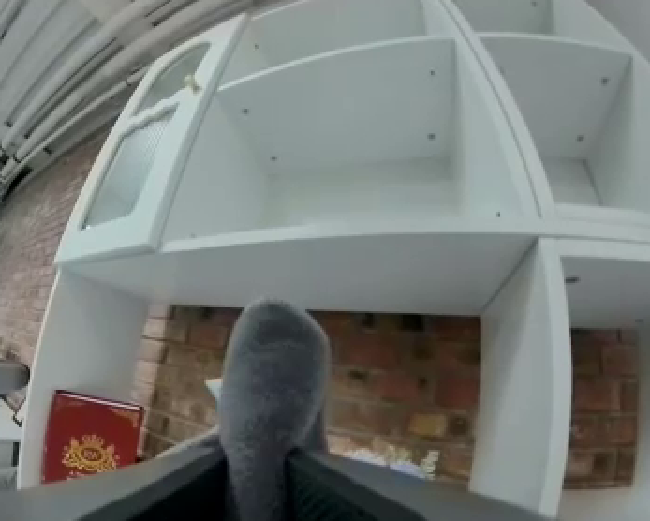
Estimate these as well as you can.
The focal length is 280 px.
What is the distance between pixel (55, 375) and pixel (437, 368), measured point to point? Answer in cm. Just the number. 70.6
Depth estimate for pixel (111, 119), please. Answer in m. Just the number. 1.524
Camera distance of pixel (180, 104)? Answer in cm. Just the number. 44.2
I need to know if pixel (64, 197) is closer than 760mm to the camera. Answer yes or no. no
